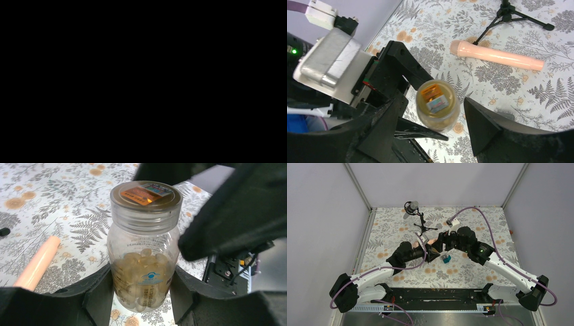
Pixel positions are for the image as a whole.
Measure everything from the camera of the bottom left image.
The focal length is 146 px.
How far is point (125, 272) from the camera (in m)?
0.089
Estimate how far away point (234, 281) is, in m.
0.407
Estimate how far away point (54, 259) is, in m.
0.323
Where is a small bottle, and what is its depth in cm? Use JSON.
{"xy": [143, 247], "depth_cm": 7.8}
